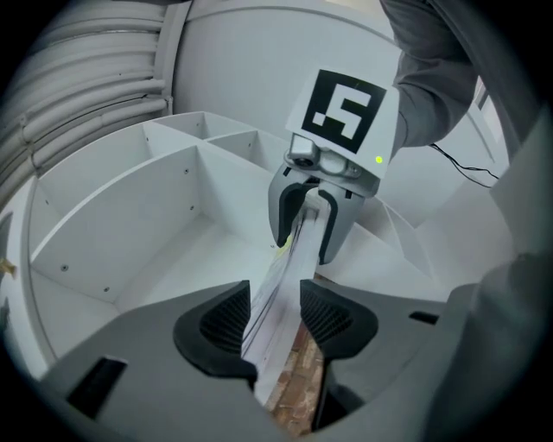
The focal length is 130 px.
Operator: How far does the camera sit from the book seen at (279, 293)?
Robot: I'd say 5.0 inches.
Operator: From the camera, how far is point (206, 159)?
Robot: That's 10.4 inches.
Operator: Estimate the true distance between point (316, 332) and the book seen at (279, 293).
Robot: Roughly 2.4 inches in a straight line.
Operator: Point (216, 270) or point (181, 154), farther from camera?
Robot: That would be point (216, 270).
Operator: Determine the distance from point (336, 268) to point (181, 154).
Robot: I get 19.5 inches.
